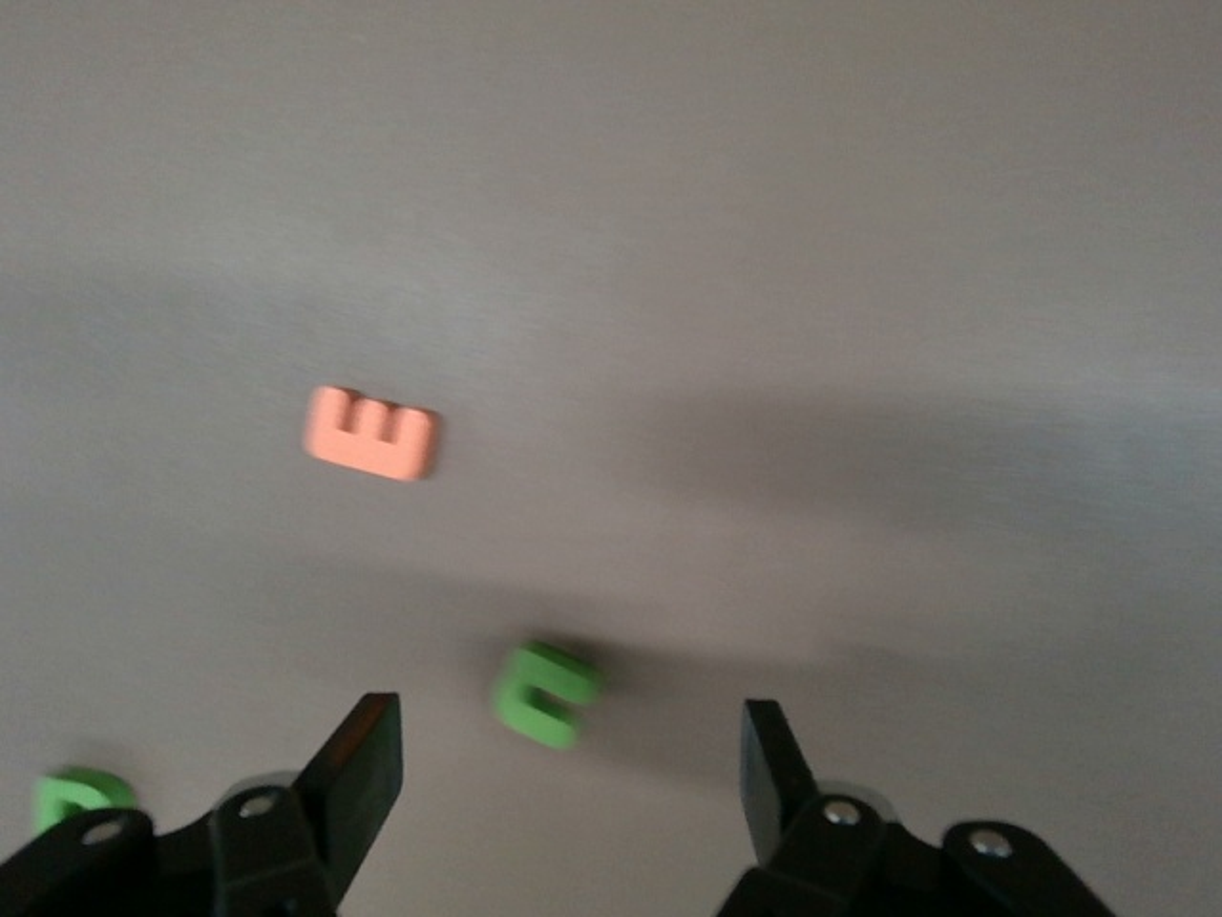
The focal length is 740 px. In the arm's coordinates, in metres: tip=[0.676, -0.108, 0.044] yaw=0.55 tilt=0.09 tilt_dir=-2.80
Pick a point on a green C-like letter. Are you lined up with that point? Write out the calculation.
Green C-like letter: pixel (543, 692)
Going straight down, the gripper lands at: (591, 683)
Error right in the picture ≈ -0.015 m
Error up in the picture ≈ -0.005 m
Picture right, in the arm's axes = (cos(yaw), sin(yaw)) = (cos(0.55), sin(0.55)) = (0.853, 0.523)
Picture up, in the arm's axes = (-sin(yaw), cos(yaw)) = (-0.523, 0.853)
Move = error right × picture right + error up × picture up = -0.015 × (0.853, 0.523) + (-0.005) × (-0.523, 0.853) = (-0.010, -0.012) m
Target = tip + move = (0.676, -0.108) + (-0.010, -0.012) = (0.666, -0.120) m
Length of the move = √((-0.010)² + (-0.012)²) = 0.016 m
Lined up (within 0.02 m)? 0.016 < 0.02, so yes
